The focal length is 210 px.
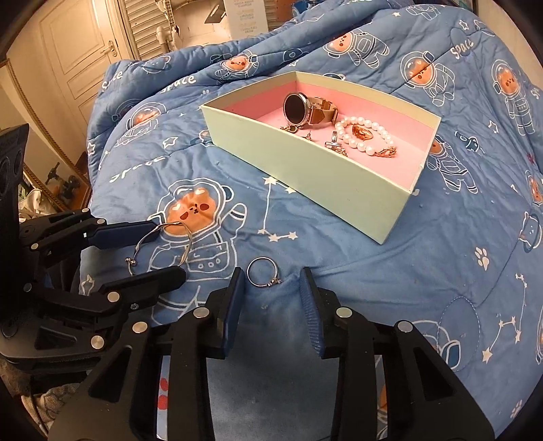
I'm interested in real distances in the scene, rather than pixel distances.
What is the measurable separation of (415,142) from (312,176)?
0.150 m

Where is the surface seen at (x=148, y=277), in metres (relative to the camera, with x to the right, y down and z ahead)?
(-0.069, 0.033, 0.100)

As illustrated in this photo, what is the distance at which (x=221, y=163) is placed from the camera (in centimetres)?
18.8

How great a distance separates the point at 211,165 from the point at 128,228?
0.096 m

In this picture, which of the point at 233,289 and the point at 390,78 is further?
the point at 390,78

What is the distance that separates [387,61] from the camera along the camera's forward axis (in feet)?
0.751

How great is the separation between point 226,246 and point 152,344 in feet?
0.271

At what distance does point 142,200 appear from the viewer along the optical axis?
0.167 metres

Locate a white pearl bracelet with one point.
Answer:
(368, 137)

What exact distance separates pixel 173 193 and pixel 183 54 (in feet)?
1.047

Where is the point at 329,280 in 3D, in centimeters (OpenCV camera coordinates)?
(3.5, 3.6, 11.6)

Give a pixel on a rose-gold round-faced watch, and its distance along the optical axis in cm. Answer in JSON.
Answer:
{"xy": [298, 107], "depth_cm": 20.0}

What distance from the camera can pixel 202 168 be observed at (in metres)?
0.187

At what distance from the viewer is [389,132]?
0.197 meters

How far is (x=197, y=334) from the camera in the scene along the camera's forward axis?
64mm

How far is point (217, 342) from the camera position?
0.066m

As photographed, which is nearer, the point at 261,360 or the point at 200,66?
the point at 261,360

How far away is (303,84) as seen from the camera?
0.239m

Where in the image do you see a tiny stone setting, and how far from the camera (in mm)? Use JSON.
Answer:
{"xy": [262, 272], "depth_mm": 123}

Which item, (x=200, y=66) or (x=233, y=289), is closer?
(x=233, y=289)
